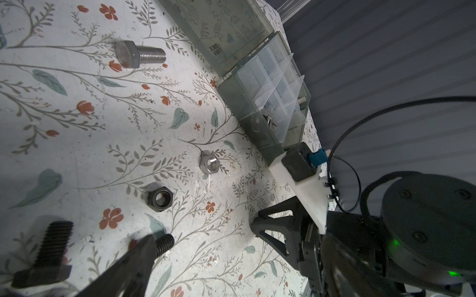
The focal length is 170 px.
Side to side, the width of the silver nut is about 2.7 cm.
The nearer to the camera, of the black bolt and the silver nut, is the black bolt.
The Euclidean distance from the silver nut at (209,163) to the black bolt at (49,252) measures 14.8 cm.
